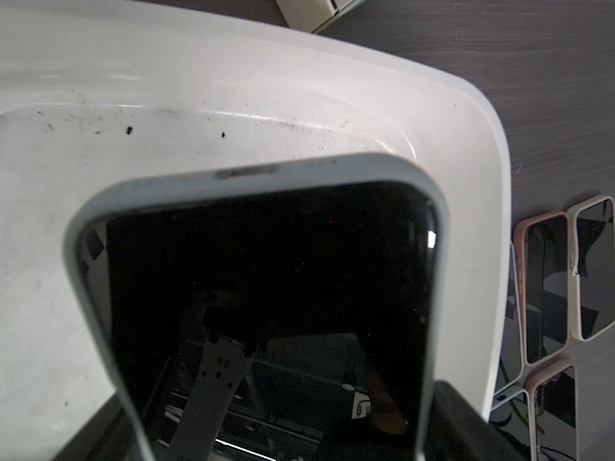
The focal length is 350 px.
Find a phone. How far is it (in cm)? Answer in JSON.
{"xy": [591, 215], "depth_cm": 39.8}
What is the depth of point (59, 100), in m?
0.198
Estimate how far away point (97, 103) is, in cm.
20.5
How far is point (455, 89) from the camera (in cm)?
20.2
